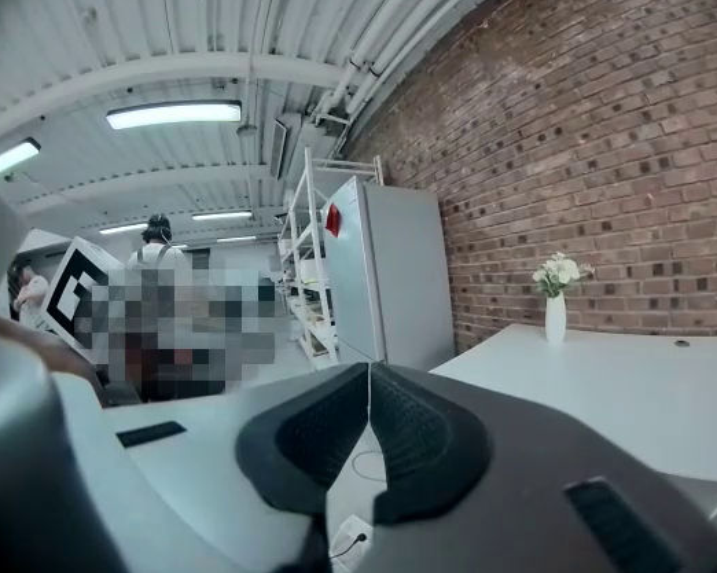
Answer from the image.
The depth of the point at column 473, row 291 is 107.8 centimetres.
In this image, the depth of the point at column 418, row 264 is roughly 102.9 centimetres.
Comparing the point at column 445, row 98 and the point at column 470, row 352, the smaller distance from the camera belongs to the point at column 470, row 352.
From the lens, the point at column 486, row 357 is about 65.2 centimetres away.
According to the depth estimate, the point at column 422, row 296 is 104.6 centimetres from the camera.
